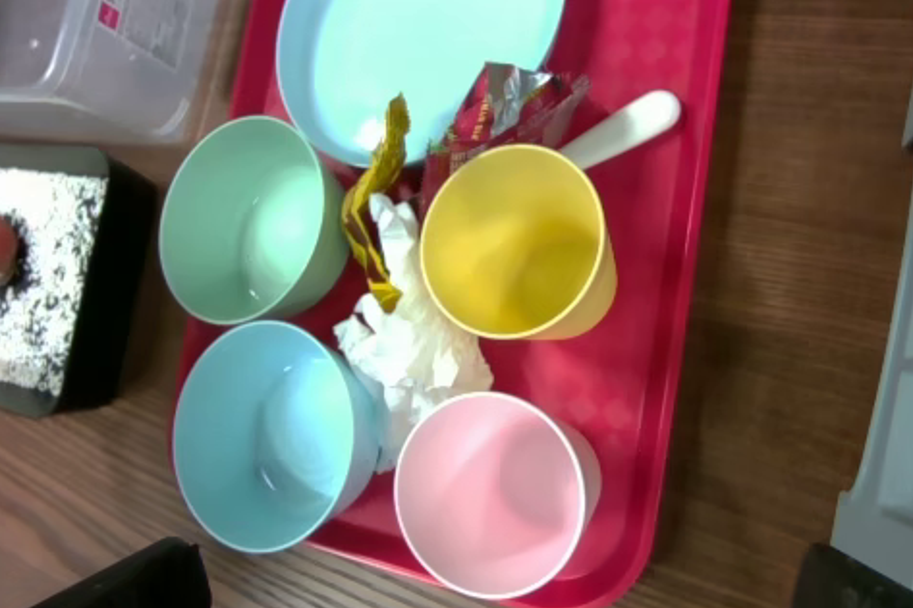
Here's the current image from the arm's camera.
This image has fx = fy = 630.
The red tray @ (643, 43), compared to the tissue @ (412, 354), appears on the right side in the image.
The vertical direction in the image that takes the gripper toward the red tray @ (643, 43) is up.
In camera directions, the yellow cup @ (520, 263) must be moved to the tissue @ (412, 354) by 5.1 cm left, 4.5 cm down and 1.8 cm back.
